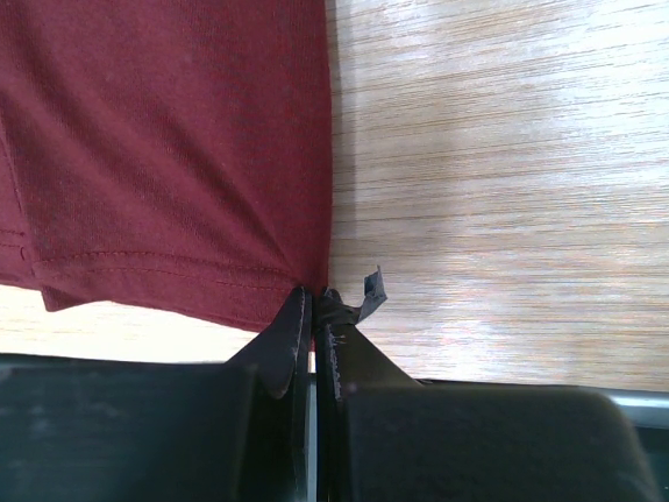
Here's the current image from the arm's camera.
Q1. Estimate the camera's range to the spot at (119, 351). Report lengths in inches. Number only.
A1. 8.0

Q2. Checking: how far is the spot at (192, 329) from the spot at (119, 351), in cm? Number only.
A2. 4.7

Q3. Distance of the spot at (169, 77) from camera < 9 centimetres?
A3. No

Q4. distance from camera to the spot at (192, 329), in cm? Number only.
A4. 18.4

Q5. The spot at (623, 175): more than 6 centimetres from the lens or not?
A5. Yes

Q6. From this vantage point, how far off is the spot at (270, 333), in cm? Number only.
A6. 10.5

